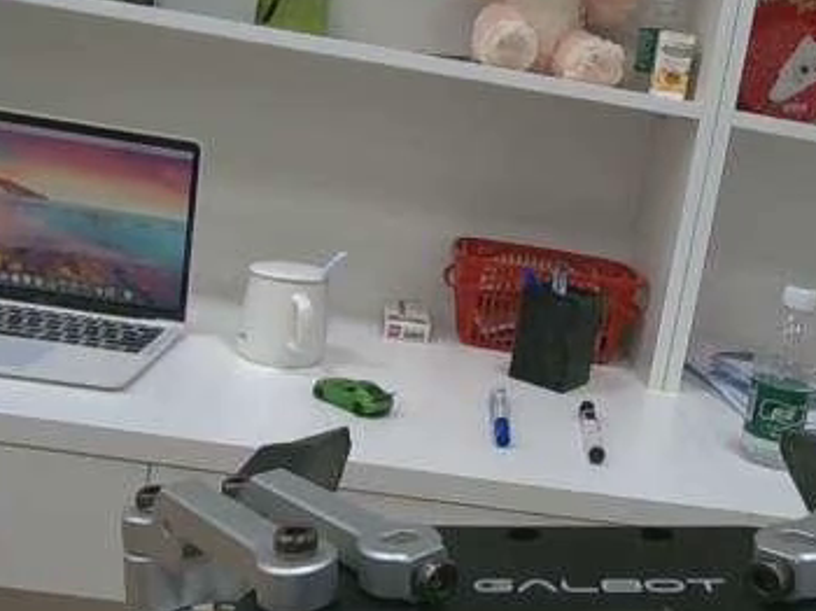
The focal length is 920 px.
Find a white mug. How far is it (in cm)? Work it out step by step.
Pixel: (283, 334)
Edge pixels: (282, 262), (282, 367)
Size in the image = 367 − 262 = 105 px
Real size ≈ 10.8 cm
Distance from the camera = focal length × real size / size in the image = 920 × 10.8 / 105 = 94.6 cm
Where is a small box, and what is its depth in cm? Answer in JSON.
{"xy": [406, 322], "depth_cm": 113.0}
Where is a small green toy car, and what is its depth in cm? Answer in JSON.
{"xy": [364, 399], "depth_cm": 83.9}
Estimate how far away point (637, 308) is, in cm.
118.4
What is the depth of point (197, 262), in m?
1.261
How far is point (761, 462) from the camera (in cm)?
90.3
